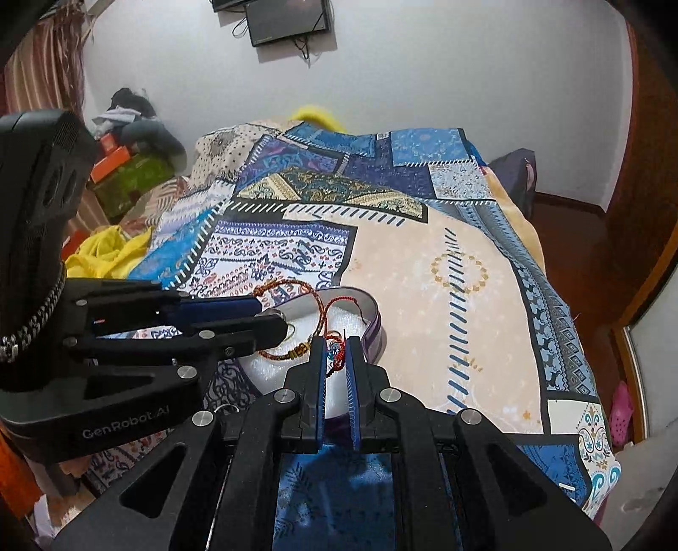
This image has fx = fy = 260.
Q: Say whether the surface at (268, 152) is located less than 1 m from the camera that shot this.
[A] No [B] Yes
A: [B]
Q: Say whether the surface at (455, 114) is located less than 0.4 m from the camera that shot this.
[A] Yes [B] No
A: [B]
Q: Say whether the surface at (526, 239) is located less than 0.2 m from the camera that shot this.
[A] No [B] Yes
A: [A]
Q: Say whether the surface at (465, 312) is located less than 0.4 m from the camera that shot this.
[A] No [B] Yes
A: [B]
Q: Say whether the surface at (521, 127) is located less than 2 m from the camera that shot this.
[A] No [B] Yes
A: [B]
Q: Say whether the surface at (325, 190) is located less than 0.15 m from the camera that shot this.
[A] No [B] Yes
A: [A]
